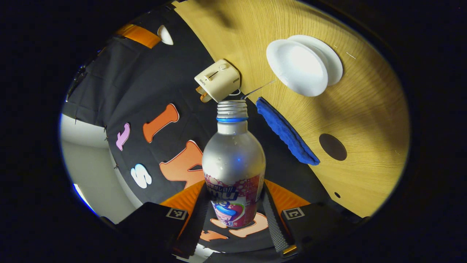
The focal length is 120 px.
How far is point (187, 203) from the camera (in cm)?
8.0
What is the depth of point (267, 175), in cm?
48.5
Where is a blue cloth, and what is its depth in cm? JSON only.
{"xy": [276, 121], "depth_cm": 40.6}
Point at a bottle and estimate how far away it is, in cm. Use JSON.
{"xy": [234, 159], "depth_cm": 8.9}
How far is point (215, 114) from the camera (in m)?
0.57
